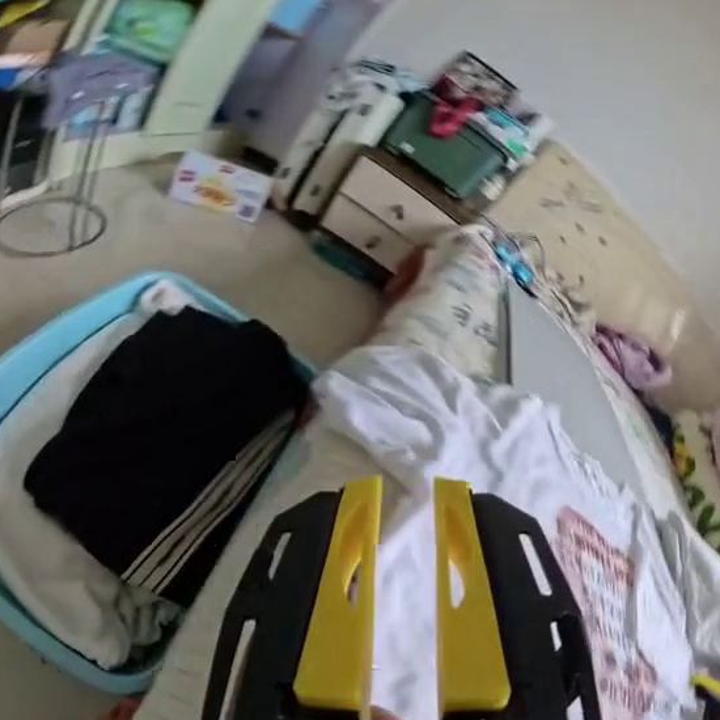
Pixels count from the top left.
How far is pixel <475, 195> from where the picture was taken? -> about 1916 mm
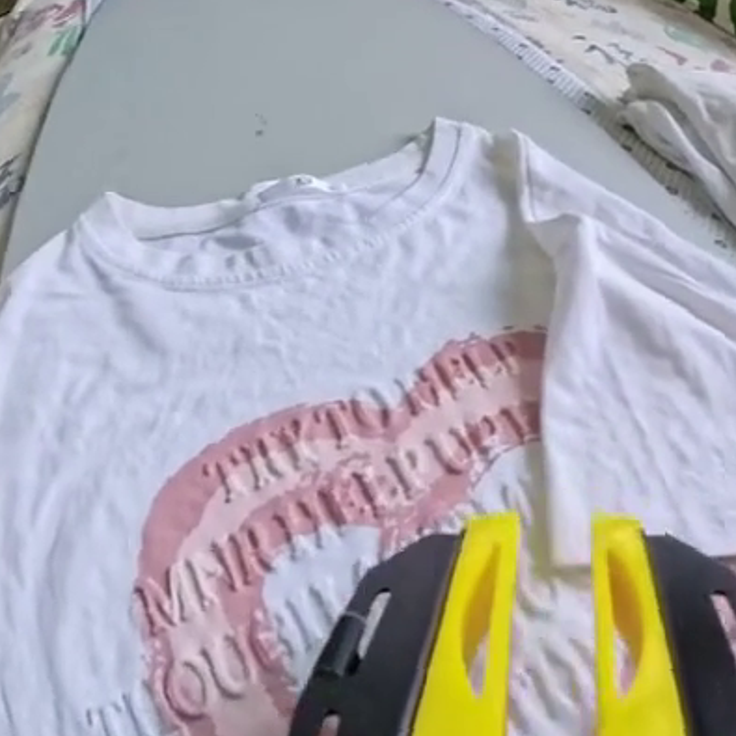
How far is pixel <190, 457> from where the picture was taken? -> about 246 mm
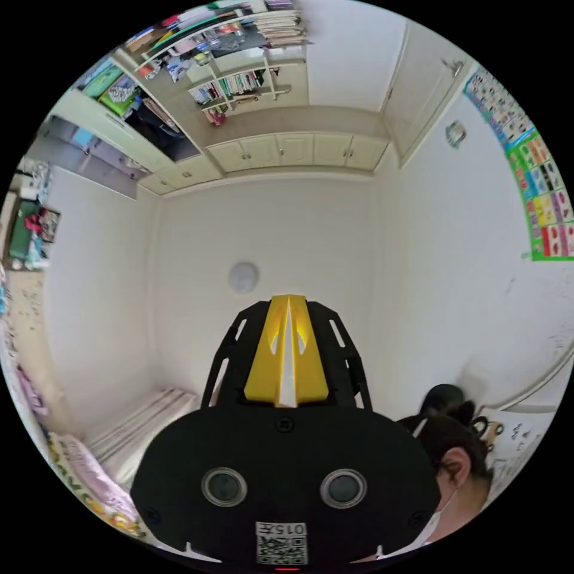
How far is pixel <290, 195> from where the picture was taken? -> about 2574 mm
